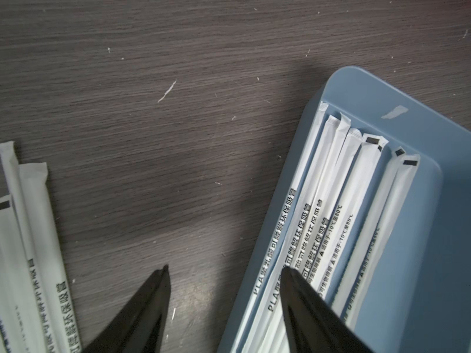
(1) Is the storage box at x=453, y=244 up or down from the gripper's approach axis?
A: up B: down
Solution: B
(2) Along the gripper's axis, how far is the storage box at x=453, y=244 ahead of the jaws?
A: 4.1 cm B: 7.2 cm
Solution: B
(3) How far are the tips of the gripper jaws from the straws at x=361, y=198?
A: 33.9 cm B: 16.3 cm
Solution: B
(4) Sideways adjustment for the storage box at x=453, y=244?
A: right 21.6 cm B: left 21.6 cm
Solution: A
